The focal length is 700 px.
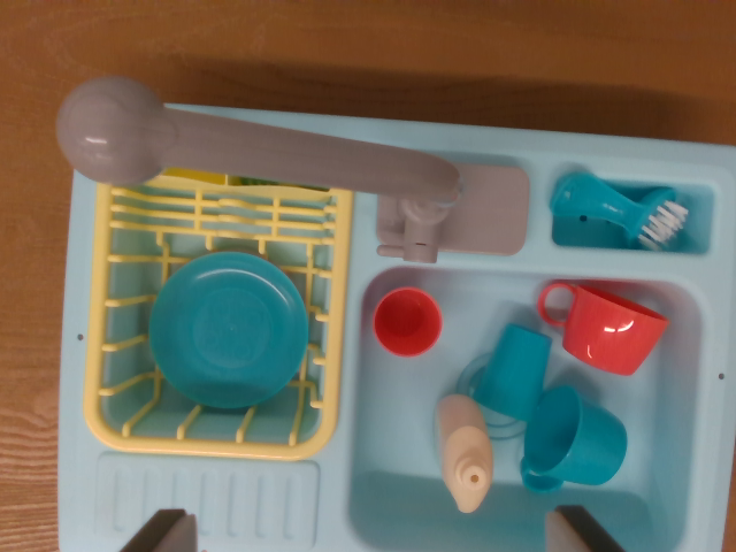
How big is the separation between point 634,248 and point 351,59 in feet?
0.748

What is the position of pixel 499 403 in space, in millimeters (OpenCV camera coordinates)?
(78, 74, 432)

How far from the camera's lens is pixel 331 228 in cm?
39.5

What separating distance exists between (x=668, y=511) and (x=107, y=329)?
1.159 ft

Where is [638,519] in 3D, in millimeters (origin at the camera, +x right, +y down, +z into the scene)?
(171, 152, 456)

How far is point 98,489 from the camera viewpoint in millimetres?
395

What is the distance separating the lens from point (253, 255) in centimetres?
43.4

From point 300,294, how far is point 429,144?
128 millimetres

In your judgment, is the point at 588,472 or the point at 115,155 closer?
the point at 115,155

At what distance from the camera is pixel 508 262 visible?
401 mm

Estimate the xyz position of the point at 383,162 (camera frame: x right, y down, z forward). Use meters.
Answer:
(0.004, -0.041, 0.241)

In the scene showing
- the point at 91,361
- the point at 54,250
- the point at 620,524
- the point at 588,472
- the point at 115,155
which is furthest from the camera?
the point at 54,250

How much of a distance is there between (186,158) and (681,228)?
12.49 inches

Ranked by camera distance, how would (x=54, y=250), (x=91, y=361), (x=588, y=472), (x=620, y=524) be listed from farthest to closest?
(x=54, y=250) > (x=620, y=524) > (x=588, y=472) > (x=91, y=361)

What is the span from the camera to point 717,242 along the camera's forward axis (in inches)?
15.98

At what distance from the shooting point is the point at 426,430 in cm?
46.6

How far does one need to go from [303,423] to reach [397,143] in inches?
6.86

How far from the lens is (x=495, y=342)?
0.464 metres

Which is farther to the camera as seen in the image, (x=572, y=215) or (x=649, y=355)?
(x=649, y=355)

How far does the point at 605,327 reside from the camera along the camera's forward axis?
42.0cm

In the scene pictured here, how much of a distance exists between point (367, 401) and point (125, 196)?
0.196 meters

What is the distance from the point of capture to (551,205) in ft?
1.309

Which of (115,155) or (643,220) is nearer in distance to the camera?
(115,155)
